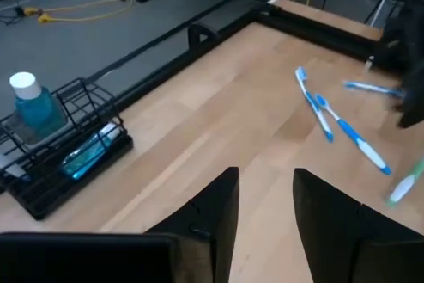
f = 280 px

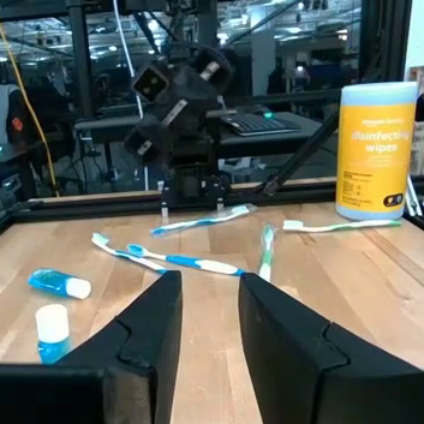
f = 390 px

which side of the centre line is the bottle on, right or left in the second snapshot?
left

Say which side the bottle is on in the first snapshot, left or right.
left

